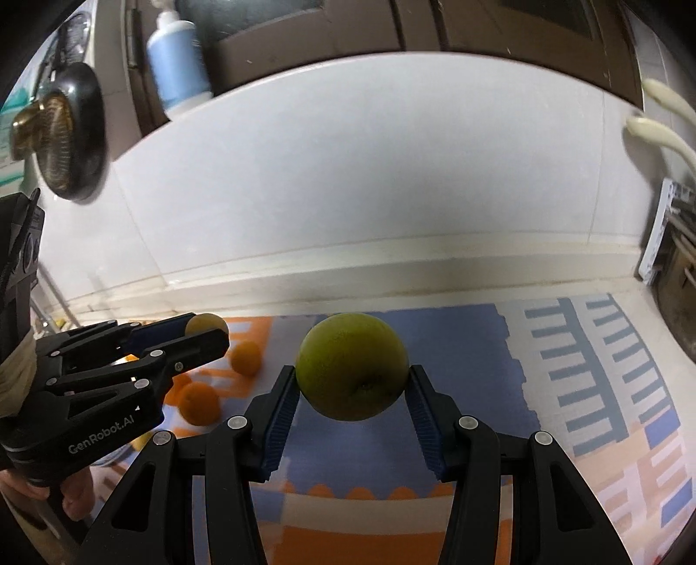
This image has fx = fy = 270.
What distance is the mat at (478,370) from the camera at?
7.9 inches.
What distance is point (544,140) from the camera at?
6.9 inches.
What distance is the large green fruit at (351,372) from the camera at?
3.6 inches.
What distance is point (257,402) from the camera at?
3.4 inches.
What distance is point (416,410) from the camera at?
3.8 inches.
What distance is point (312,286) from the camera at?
11.6 inches.
